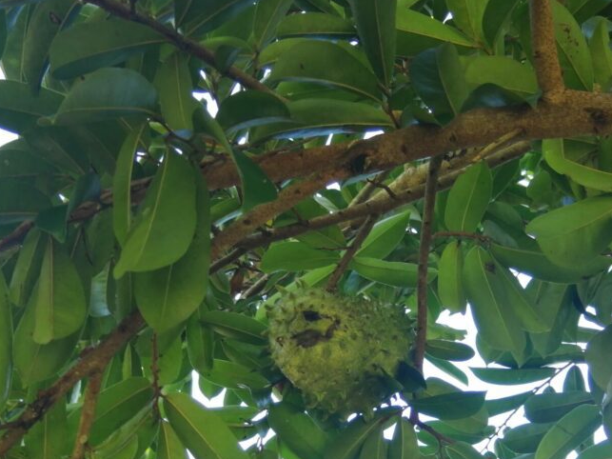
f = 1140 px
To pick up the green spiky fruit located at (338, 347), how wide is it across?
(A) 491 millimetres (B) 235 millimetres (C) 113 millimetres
C
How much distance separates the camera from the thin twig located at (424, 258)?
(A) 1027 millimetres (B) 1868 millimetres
A
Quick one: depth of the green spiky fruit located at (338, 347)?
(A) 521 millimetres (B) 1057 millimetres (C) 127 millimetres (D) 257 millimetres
B
